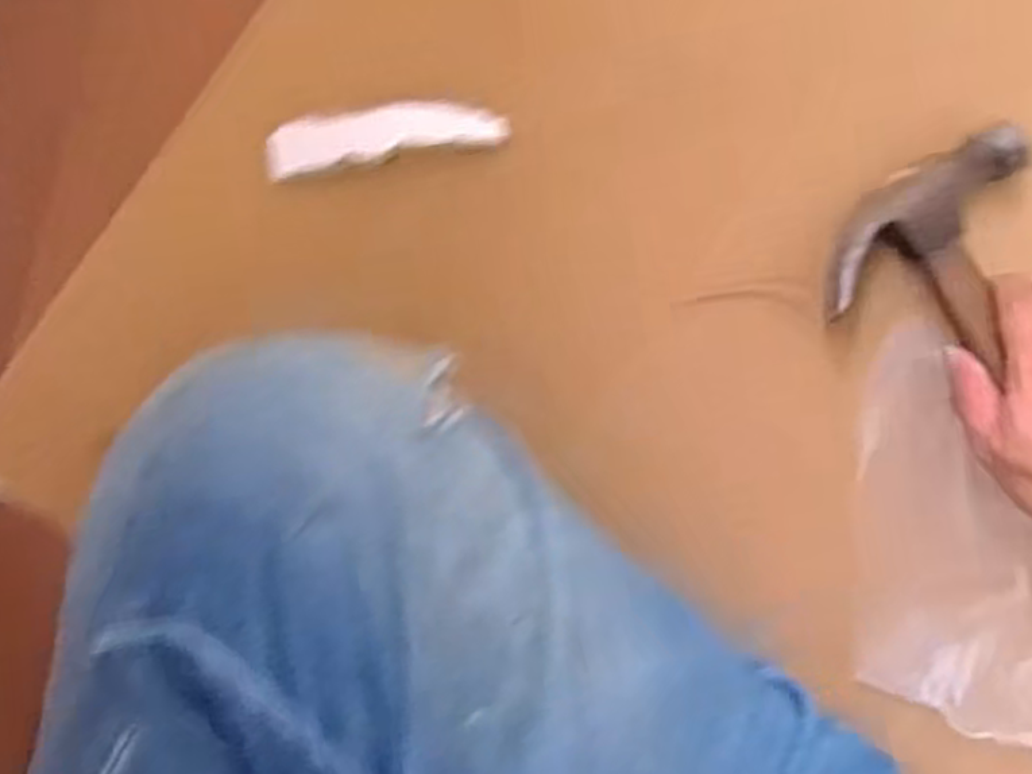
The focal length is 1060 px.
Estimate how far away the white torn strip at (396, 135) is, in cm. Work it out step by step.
Edges: (265, 156), (505, 117)
Actual size ~ 13.2 cm
Apparent size = sqrt((505 - 265)**2 + (156 - 117)**2) = 243 px
Depth = focal length * actual size / apparent size = 1060 * 13.2 / 243 = 57.6 cm
